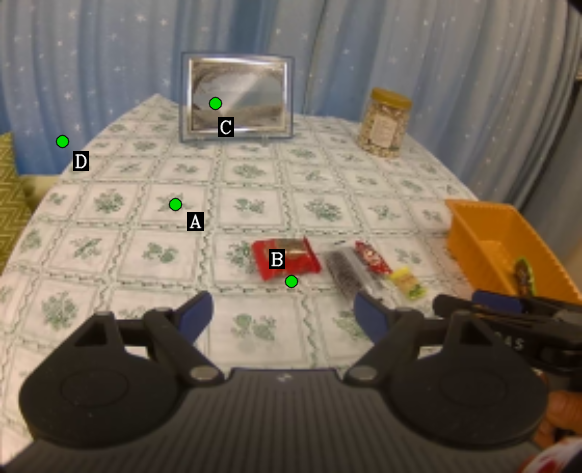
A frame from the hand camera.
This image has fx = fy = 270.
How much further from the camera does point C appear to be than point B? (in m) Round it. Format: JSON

{"value_m": 0.17}

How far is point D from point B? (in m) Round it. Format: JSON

{"value_m": 0.94}

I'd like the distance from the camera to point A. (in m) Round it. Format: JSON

{"value_m": 0.34}

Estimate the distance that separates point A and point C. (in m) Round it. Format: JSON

{"value_m": 0.23}

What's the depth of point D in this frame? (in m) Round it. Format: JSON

{"value_m": 0.67}

